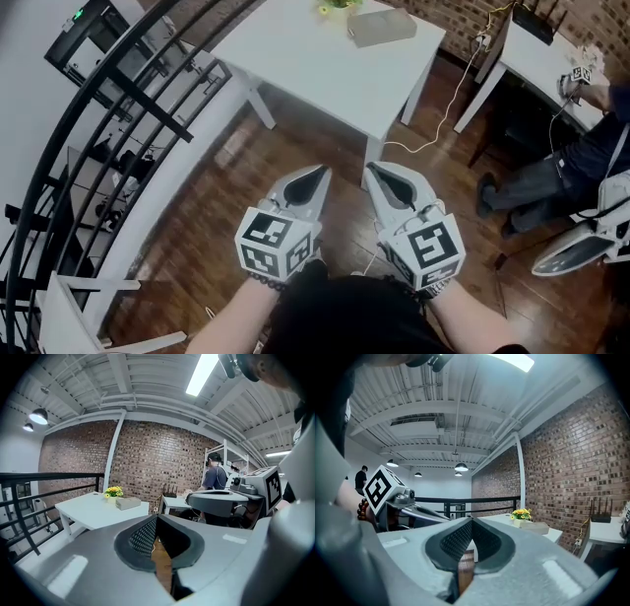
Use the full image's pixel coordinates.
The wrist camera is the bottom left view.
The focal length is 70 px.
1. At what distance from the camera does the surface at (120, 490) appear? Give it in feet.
2.6 ft
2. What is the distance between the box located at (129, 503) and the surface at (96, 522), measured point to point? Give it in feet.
1.1 ft
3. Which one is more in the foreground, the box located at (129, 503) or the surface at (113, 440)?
the box located at (129, 503)
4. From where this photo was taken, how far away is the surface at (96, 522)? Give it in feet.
1.2 ft
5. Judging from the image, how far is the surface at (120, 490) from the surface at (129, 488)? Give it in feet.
2.5 ft
